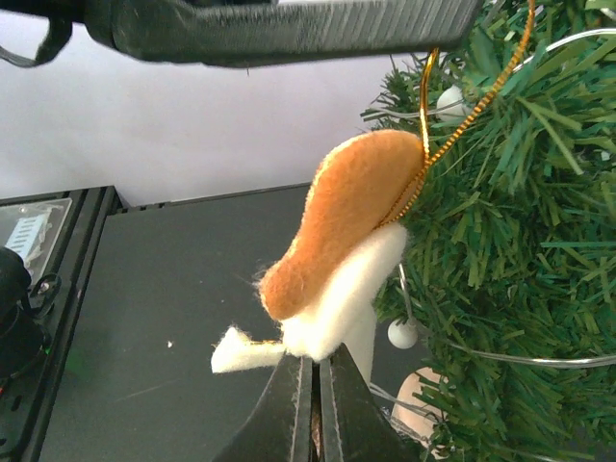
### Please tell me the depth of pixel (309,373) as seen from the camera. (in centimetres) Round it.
Its depth is about 8 cm.

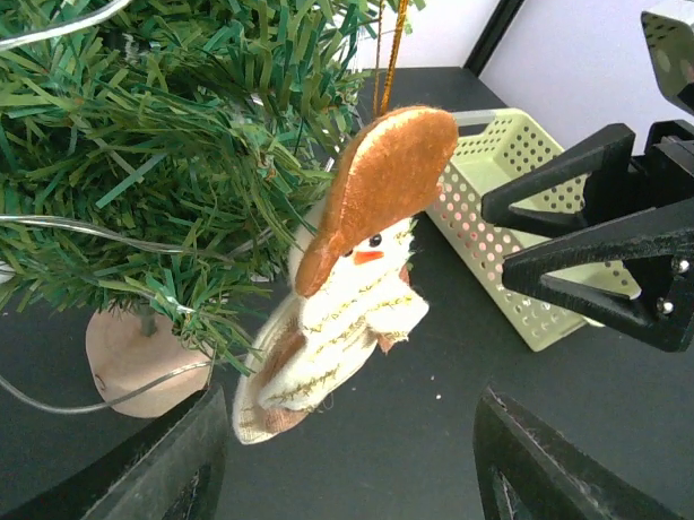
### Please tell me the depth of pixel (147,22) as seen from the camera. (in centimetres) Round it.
Its depth is about 13 cm.

